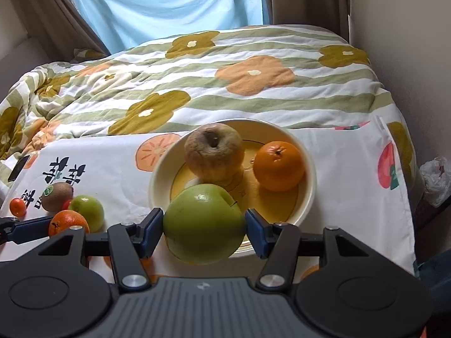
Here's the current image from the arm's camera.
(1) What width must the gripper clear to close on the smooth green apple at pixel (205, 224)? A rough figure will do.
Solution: Around 4cm.
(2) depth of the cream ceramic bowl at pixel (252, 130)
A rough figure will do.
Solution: Around 32cm.
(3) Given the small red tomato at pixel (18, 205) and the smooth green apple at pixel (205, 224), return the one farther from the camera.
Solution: The small red tomato.
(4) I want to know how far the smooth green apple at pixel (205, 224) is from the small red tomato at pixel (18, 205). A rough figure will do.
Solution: Around 41cm.
